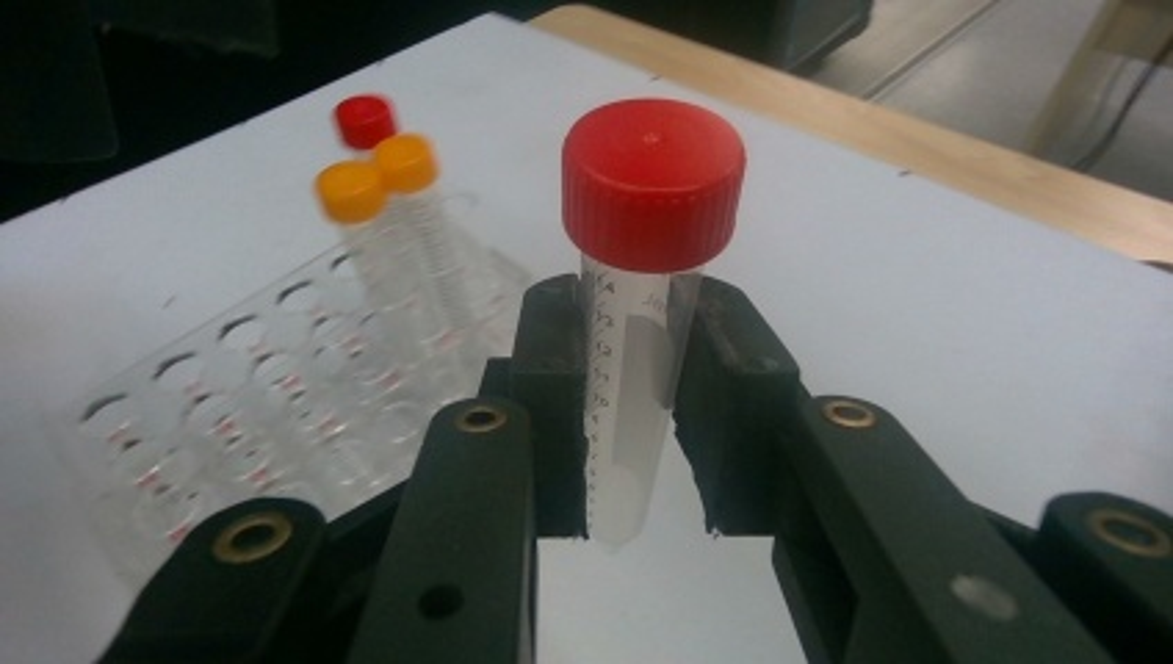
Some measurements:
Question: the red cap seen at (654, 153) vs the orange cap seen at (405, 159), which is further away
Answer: the orange cap

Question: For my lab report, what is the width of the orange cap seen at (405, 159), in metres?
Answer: 0.017 metres

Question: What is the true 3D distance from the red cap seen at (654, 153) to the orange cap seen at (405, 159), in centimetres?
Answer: 15.6 centimetres

